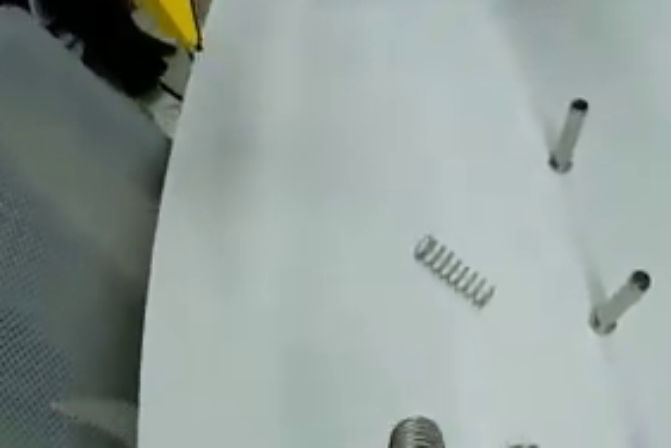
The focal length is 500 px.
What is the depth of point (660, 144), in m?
0.340
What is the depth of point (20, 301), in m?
0.241
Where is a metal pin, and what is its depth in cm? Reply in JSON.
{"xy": [638, 282], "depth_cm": 22.4}
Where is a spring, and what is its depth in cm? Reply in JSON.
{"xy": [431, 253], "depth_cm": 29.6}
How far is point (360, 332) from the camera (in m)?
0.273
